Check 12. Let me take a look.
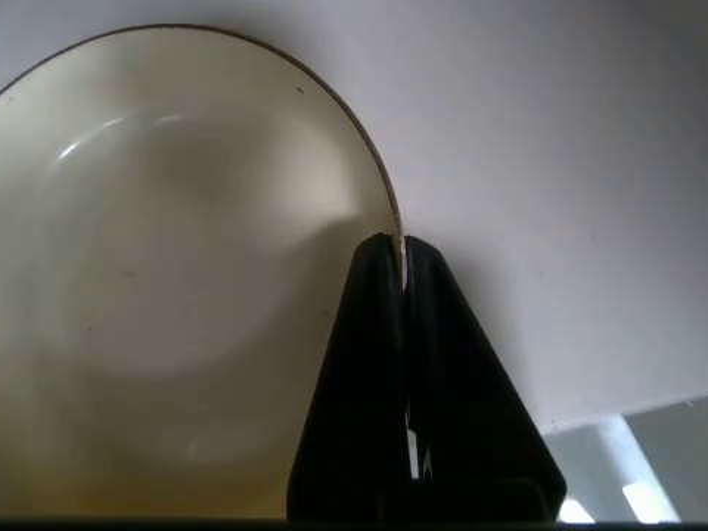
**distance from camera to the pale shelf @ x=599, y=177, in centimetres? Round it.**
Approximately 14 cm.

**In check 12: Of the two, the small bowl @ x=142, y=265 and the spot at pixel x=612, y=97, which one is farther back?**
The small bowl @ x=142, y=265.

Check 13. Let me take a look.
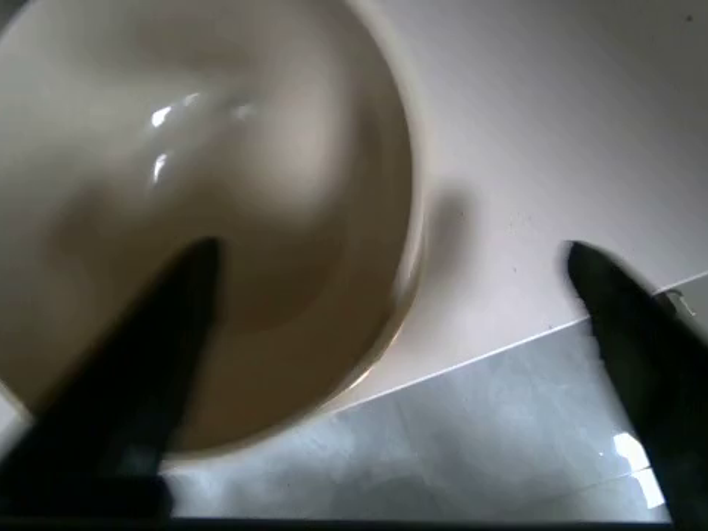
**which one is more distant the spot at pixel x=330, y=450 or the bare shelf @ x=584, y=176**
The spot at pixel x=330, y=450.

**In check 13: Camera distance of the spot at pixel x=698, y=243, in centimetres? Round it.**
Approximately 17 cm.

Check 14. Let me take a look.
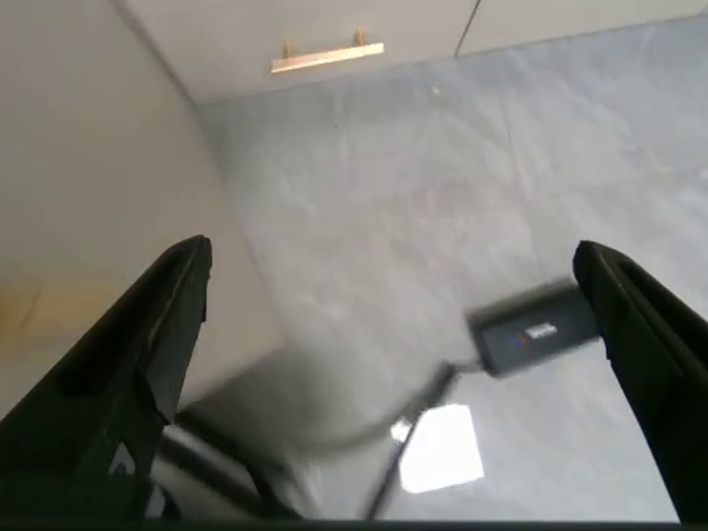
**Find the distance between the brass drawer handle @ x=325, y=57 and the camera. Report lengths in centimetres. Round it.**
Approximately 66 cm.

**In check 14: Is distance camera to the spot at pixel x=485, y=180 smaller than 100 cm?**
Yep.

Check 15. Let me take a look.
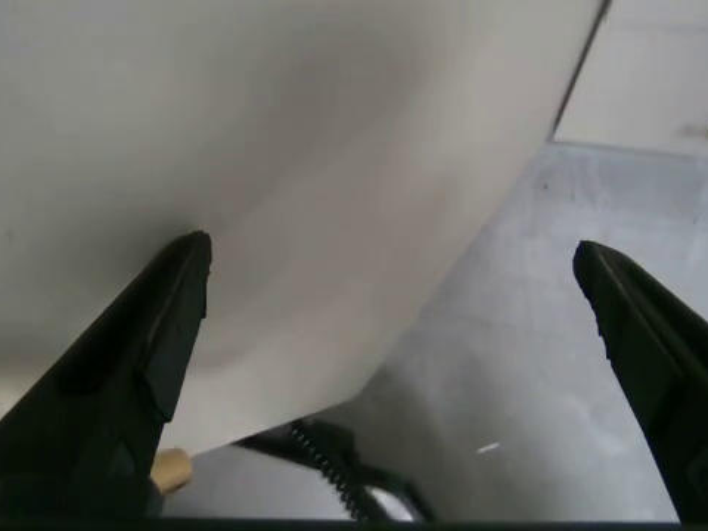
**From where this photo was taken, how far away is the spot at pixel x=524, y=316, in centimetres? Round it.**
Approximately 64 cm.

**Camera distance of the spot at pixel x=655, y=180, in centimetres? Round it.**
Approximately 64 cm.

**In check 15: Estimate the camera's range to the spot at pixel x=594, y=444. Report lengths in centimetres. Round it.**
Approximately 60 cm.

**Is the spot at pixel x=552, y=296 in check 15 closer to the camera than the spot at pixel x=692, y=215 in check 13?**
Nope.

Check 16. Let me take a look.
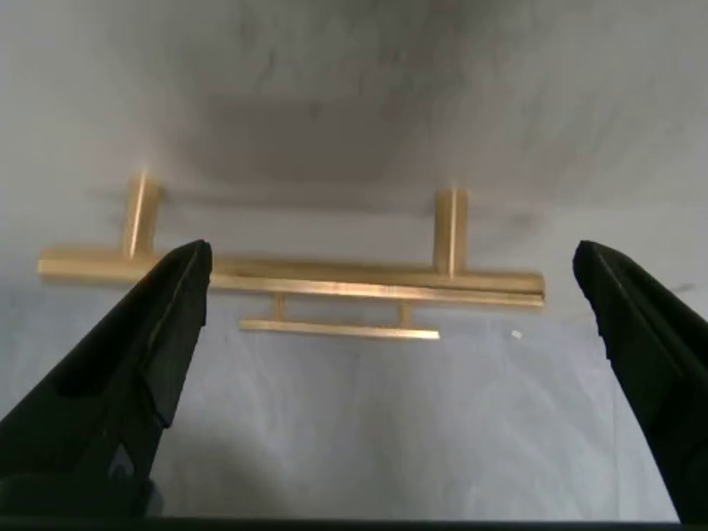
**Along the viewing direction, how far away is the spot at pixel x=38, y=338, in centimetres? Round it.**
Approximately 55 cm.

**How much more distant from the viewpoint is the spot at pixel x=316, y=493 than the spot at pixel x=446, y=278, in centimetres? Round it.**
Approximately 35 cm.

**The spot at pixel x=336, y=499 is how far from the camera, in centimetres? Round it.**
Approximately 50 cm.

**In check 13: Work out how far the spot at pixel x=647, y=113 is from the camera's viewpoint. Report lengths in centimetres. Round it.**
Approximately 18 cm.

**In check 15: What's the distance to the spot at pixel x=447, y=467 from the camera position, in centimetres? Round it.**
Approximately 64 cm.

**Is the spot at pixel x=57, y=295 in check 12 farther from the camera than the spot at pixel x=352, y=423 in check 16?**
Nope.

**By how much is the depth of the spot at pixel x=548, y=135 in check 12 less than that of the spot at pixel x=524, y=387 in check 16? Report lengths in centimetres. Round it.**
37 cm.

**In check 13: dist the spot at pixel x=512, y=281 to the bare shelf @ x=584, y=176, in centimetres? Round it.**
Approximately 5 cm.

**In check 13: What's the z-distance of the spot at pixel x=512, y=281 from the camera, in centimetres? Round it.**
Approximately 18 cm.

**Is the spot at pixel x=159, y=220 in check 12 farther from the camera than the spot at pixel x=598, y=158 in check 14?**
Nope.

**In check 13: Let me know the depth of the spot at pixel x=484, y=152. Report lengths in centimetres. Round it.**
Approximately 19 cm.

